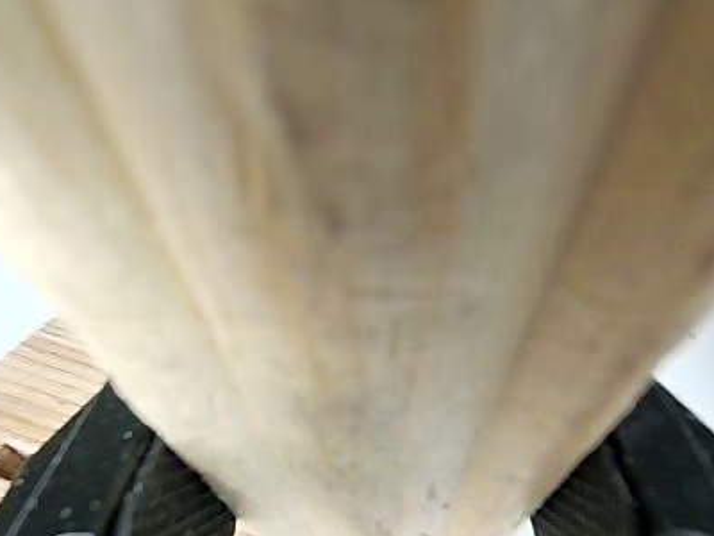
[request] please estimate depth for the leg at (311,156)
Tell me briefly.
[reply] Around 1.4 inches.
[request] Please compare point (348,251) and point (488,526) and say which is nearer to the camera. Tell me briefly.
[reply] Point (348,251), it seems.
[request] the depth at point (425,272)? Answer in a sentence.
[reply] It's about 1.6 inches away.
